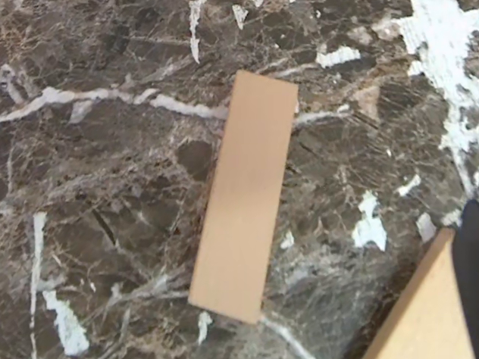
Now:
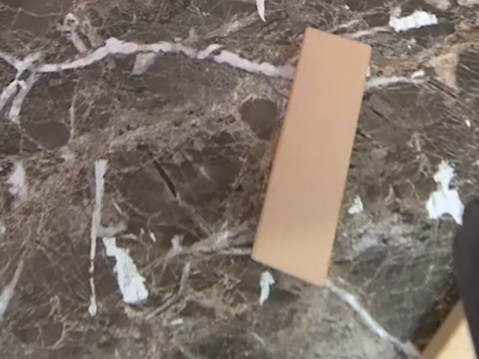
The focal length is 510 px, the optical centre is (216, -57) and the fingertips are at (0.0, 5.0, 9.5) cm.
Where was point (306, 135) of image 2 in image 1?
[239, 173]
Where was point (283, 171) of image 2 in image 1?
[217, 211]
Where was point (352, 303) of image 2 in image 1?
[285, 335]
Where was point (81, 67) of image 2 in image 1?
[18, 119]
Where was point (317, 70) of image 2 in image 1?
[247, 109]
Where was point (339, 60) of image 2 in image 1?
[268, 99]
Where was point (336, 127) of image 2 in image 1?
[267, 164]
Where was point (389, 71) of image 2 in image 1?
[317, 106]
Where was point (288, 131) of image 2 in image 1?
[222, 171]
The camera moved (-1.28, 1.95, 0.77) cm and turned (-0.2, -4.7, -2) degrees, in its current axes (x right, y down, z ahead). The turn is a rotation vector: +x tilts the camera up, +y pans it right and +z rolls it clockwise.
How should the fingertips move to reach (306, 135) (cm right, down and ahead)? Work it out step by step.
In image 1: (239, 173)
Lens distortion: small
With the camera's turn undone = (239, 173) rotated by (0.2, 4.7, 2) degrees = (273, 174)
Shift in y = 174 - 135 = 39 px
Pixels from centre = 174 - (-57) = 231 px
Depth = (focal length * move down - pixels from centre * move ahead) / shift = (510 * 1.95 - 231 * 0.77) / 39 = (994.5 - 177.87) / 39 = 816.63 / 39 = 20.9 cm
Right of the camera ~ 3.7 cm
Down from the camera ~ 7.3 cm
Offset = (right, down, depth) - fingertips = (3.7, 7.3, 20.9) - (0.0, 5.0, 9.5) = (3.7, 2.3, 11.4) cm
Is that point where the fingertips would close? no
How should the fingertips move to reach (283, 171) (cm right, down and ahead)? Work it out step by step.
In image 1: (217, 211)
Lens distortion: small, but non-square pixels can throw off triangulation
Depth by eye ~ 20.4 cm
Right of the camera ~ 2.7 cm
Down from the camera ~ 8.5 cm
Offset = (right, down, depth) - fingertips = (2.7, 8.5, 20.4) - (0.0, 5.0, 9.5) = (2.7, 3.5, 10.9) cm
Is that point where the fingertips would close? no
